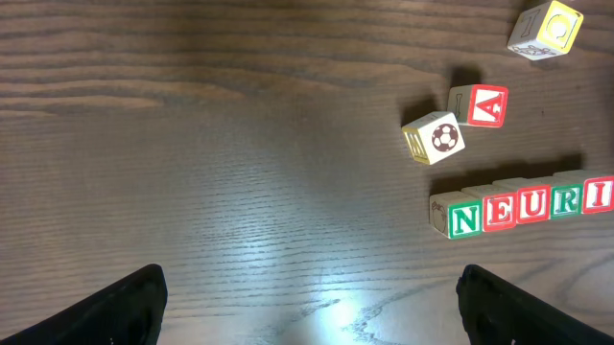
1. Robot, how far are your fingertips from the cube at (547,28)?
about 10.3 inches
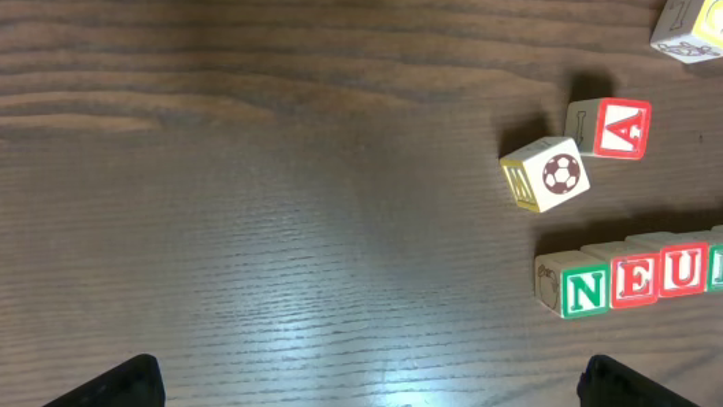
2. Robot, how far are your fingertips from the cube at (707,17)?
about 10.3 inches
